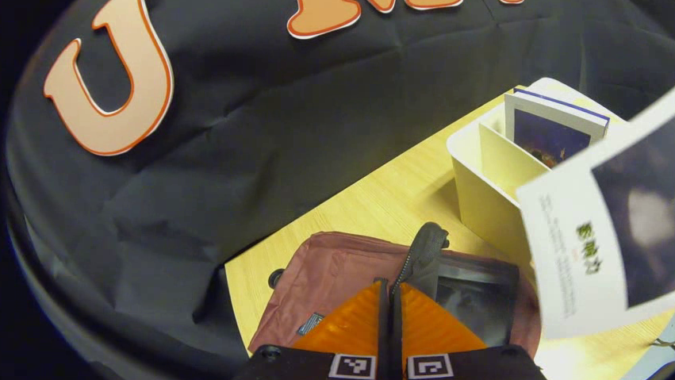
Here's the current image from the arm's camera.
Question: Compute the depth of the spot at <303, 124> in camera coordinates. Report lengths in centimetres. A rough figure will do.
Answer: 45

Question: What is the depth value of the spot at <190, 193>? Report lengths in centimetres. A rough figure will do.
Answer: 44

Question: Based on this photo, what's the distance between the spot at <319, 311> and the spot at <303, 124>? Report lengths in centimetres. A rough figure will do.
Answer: 36

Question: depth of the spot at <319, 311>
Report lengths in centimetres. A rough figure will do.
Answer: 35

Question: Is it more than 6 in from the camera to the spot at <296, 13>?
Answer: Yes.

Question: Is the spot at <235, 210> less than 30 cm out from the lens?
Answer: No.

